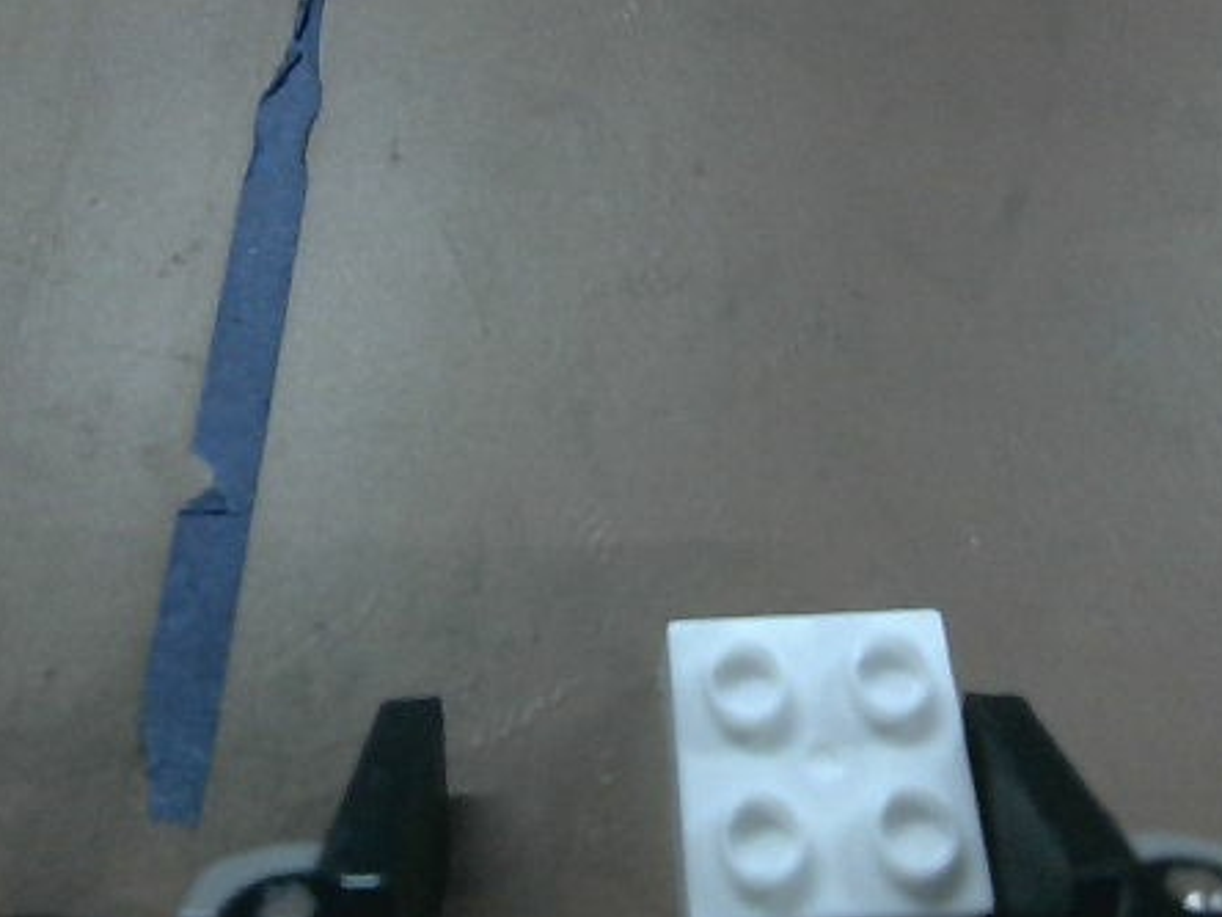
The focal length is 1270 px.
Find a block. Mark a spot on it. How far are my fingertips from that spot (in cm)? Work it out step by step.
Where the fingertips would meet: at (702, 770), depth ≈ 16.0 cm
Block: at (829, 810), depth ≈ 13.6 cm
Forward = object depth − fingertip depth = 13.6 − 16.0 = -2.4 cm
Right of the fingertips ≈ 1.2 cm
Down from the fingertips ≈ -0.5 cm
Straight-line distance = √(forward² + right² + down²) = √((-2.4)² + 1.2² + (-0.5)²) = 2.7 cm
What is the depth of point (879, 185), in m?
0.202
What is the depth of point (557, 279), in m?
0.193
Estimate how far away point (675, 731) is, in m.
0.140
